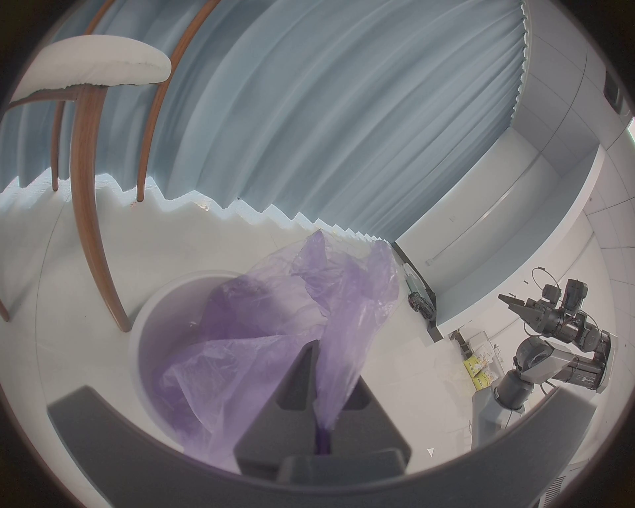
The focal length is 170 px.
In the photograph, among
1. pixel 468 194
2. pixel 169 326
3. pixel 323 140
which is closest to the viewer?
pixel 169 326

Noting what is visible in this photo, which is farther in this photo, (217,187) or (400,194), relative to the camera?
(400,194)

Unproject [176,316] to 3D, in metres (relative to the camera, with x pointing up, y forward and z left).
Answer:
(-0.088, 0.193, 0.201)

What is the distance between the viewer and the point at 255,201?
728 millimetres

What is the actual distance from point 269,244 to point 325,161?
0.46 metres

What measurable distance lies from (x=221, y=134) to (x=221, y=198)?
243 mm

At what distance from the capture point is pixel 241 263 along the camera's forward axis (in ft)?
1.82

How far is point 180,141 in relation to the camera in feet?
1.15

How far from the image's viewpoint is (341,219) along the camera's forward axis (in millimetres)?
1266

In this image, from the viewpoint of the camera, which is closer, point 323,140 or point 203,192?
point 203,192

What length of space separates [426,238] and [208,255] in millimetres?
2672

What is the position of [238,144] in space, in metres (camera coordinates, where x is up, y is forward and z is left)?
(0.371, 0.481, 0.264)

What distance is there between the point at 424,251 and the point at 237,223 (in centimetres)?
252.1

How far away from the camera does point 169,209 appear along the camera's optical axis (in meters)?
0.47

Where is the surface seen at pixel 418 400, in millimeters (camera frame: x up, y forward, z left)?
(-751, 632, -521)

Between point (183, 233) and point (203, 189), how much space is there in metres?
0.22

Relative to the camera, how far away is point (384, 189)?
1.19m

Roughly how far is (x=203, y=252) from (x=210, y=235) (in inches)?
3.26

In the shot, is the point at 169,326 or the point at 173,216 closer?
the point at 169,326

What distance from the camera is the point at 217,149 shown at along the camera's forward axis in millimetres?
488

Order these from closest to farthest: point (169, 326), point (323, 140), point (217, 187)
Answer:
point (169, 326) → point (217, 187) → point (323, 140)

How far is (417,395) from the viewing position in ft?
2.15

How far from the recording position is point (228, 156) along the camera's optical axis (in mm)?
507
